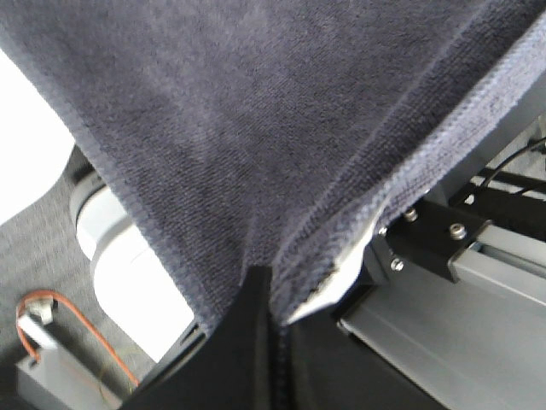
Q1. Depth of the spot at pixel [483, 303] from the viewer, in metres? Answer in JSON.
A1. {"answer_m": 0.375}

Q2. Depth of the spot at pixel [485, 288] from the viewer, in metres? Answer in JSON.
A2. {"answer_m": 0.264}

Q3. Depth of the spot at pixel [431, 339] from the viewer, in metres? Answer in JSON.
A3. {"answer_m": 0.363}

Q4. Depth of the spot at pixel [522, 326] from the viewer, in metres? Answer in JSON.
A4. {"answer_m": 0.347}

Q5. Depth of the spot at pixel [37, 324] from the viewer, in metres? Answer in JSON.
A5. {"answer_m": 0.947}

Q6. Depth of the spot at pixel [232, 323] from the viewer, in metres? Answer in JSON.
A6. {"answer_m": 0.086}

